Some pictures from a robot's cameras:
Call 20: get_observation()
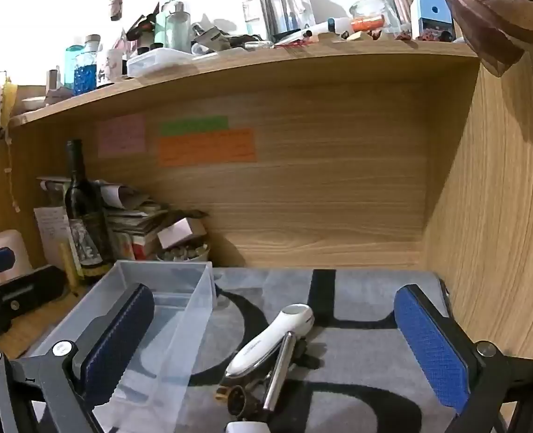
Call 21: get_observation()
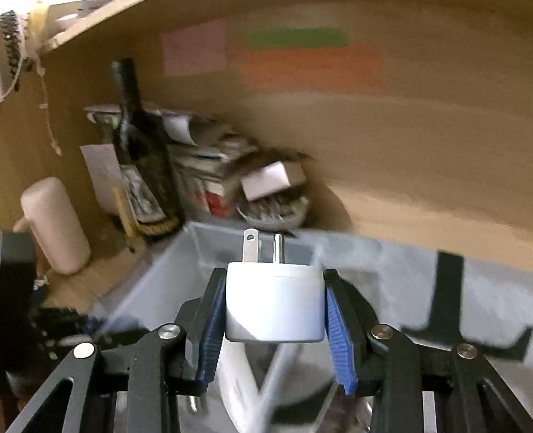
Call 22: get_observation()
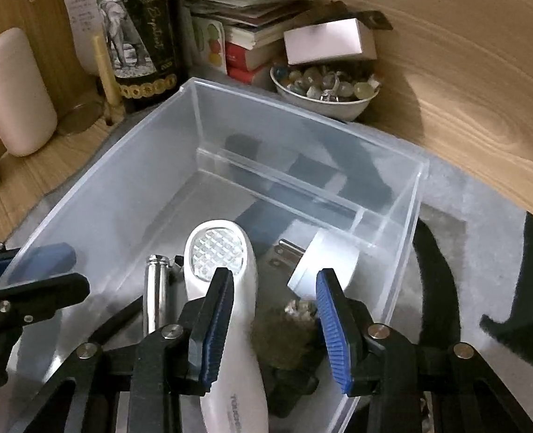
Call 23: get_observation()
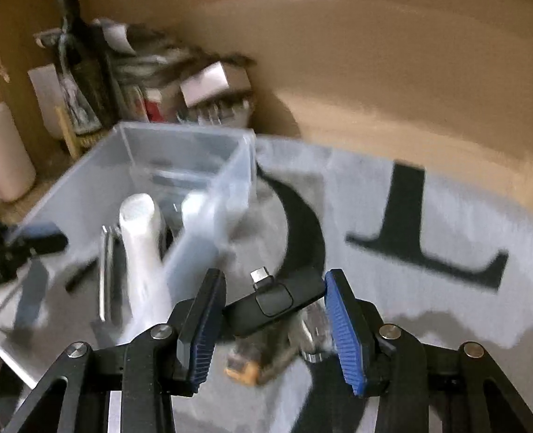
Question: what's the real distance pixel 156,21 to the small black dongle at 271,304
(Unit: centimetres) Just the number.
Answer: 48

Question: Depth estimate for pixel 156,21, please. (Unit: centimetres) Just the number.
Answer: 38

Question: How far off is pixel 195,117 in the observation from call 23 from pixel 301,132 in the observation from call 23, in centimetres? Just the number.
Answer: 16

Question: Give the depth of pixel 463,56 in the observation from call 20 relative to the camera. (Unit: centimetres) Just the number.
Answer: 22

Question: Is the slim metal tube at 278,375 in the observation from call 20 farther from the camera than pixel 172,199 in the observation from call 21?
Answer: no

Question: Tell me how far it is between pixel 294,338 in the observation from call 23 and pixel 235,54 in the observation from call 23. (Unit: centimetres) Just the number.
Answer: 38

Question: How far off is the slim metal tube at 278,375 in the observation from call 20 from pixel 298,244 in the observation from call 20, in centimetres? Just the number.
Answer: 31

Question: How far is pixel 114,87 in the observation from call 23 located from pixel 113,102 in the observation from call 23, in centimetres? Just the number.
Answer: 2

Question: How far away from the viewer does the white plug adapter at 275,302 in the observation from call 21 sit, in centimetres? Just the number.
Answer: 10

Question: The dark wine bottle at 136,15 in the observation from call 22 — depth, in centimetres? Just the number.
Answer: 17

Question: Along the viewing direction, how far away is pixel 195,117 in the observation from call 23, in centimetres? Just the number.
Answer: 36

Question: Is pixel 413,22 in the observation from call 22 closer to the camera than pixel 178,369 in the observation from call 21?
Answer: no

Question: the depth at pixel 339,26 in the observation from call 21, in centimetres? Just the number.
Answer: 31

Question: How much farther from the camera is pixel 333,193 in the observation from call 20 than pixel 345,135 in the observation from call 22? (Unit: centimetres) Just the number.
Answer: 36

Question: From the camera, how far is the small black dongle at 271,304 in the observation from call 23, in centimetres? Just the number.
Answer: 12

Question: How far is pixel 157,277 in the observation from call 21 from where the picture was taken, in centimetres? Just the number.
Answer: 29

